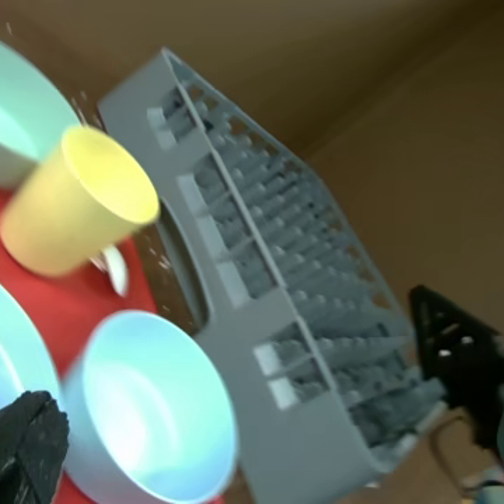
How far does the hand have to reach forward to get level with the yellow cup? Measure in centimetres. Roughly is fine.
Answer:
18 cm.
My fingers vs the yellow cup: how far apart, left to right? Measure in centimetres. Roughly is fine.
Answer:
Left by 11 cm.
